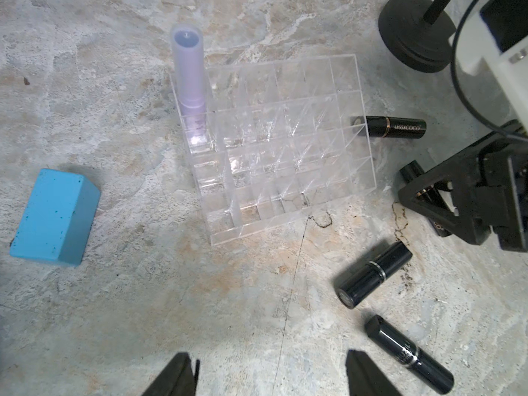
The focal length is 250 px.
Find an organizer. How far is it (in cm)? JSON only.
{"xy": [281, 157], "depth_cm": 24.3}
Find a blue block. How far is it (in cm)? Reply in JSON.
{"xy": [54, 227], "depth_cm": 16.2}
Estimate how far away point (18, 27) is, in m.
0.223
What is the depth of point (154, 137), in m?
0.223
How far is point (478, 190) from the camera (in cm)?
18.4
